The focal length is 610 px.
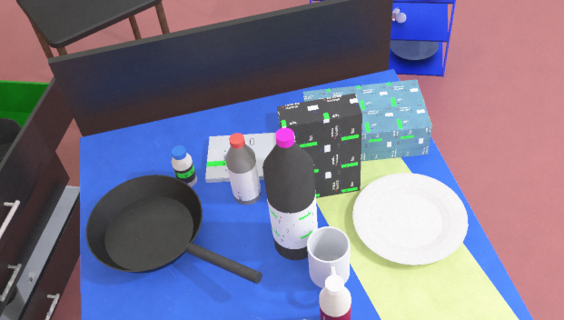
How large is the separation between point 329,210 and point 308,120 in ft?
0.768

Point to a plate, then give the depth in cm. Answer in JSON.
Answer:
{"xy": [410, 218], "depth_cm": 122.6}

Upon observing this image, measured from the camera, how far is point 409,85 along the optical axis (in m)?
1.359

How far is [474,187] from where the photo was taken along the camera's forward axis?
205.2cm

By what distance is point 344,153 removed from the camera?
46.82 inches

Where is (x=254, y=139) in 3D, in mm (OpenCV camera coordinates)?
(-62, -47, 1391)

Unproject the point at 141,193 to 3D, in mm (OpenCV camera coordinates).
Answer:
(-306, 72, 1311)

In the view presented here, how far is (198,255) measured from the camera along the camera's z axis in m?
1.159

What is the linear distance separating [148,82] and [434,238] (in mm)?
759

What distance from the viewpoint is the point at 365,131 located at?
50.33 inches

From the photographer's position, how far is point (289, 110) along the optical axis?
1.136 metres

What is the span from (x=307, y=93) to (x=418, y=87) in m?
0.246

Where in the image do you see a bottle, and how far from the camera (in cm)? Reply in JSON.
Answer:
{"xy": [335, 309], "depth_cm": 98.8}

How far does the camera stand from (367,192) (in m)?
1.263

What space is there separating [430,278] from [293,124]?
38.5 centimetres

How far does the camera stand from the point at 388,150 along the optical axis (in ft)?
4.324

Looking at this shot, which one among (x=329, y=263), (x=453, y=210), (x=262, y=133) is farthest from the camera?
(x=262, y=133)

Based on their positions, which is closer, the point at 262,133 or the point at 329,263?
the point at 329,263
